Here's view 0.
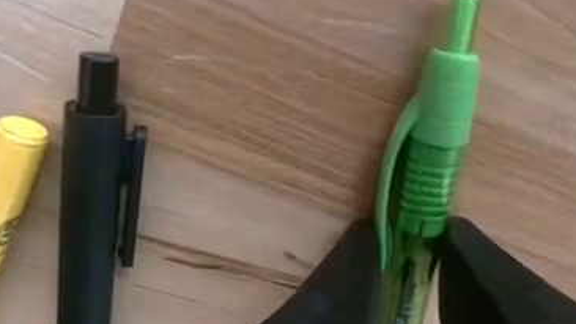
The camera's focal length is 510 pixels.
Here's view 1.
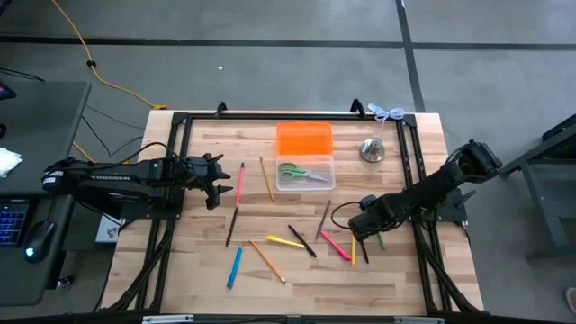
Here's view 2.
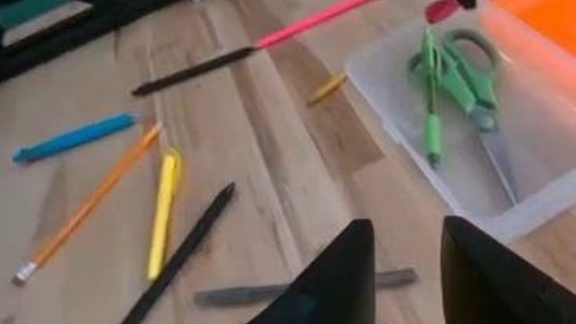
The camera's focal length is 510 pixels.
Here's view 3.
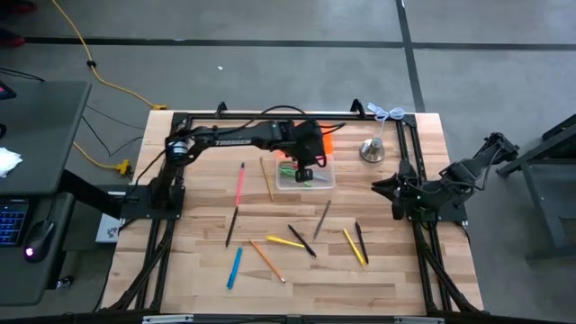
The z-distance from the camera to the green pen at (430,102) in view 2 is 15.2 in.
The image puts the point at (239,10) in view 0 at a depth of 3.5 in.
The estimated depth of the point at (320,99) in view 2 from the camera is 18.2 in.
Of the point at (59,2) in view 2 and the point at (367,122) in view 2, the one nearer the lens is the point at (367,122) in view 2.
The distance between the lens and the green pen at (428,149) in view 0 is 3.6 in.
